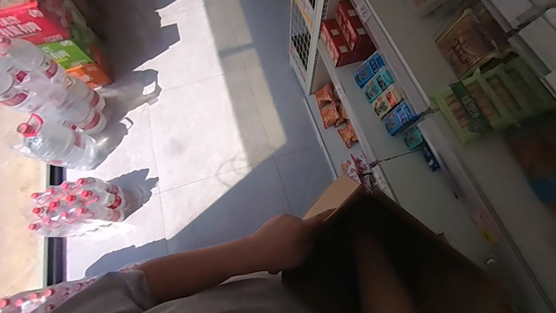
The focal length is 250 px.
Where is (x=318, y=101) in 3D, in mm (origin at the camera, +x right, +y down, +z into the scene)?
(284, -384, 1731)

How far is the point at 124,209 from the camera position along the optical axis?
62.53 inches

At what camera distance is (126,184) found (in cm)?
164.6

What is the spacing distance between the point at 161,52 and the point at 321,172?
1.615 metres

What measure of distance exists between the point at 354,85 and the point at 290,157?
2.289ft

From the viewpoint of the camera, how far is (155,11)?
224.1cm

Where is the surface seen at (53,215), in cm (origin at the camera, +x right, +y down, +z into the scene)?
(-116.2, 30.6, 128.2)

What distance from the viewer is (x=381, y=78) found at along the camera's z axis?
1070 millimetres

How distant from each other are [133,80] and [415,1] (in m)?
1.921

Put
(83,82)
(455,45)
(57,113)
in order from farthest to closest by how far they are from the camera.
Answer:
1. (83,82)
2. (57,113)
3. (455,45)

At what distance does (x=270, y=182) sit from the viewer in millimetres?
1714

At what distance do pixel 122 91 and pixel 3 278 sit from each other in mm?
1425

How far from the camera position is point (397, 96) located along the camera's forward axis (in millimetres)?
1011

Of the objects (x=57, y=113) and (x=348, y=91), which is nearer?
(x=348, y=91)

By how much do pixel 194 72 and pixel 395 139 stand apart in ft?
5.119

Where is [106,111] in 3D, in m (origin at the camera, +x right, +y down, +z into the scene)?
(-1.301, -0.338, 1.883)

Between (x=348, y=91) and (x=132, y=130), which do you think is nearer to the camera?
(x=348, y=91)

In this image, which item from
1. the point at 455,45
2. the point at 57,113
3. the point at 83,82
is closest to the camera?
the point at 455,45

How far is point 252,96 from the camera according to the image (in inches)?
74.11

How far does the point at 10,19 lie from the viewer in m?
1.253

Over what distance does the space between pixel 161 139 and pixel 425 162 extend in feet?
5.396

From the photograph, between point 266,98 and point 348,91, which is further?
point 266,98

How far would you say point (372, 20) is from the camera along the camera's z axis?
2.693 ft
